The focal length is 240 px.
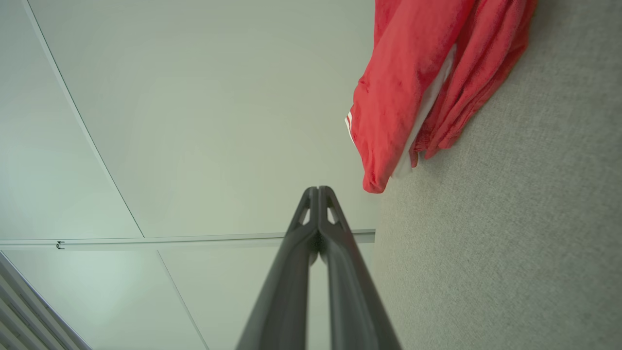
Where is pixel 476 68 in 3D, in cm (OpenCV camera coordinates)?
(10.3, -6.5, 14.7)

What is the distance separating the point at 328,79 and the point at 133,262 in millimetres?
1063

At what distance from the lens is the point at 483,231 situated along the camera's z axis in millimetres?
168

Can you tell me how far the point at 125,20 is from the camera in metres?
0.56

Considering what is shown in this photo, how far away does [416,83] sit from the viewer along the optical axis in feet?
0.54

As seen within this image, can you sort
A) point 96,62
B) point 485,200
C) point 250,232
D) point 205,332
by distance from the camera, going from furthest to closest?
point 205,332 > point 250,232 > point 96,62 > point 485,200

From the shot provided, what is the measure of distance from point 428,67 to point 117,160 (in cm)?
92.2

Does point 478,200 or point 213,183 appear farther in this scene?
point 213,183

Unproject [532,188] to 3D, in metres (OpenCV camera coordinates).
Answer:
(0.124, 0.009, 0.131)

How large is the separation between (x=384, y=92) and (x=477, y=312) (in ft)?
0.60

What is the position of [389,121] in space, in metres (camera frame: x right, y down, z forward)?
(0.061, -0.040, 0.187)

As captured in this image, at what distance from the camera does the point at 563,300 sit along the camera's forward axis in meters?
0.12

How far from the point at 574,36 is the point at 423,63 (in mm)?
72

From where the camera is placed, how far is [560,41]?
0.365 feet

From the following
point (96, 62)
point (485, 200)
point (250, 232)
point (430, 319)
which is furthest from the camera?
point (250, 232)

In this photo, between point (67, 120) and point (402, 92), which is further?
point (67, 120)

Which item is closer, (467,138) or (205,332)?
(467,138)

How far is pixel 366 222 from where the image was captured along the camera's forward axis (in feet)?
3.00

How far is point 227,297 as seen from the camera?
44.14 inches

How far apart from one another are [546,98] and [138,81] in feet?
2.69

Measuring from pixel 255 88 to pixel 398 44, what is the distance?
0.55m

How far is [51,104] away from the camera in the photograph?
653mm

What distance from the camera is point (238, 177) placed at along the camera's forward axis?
0.80m
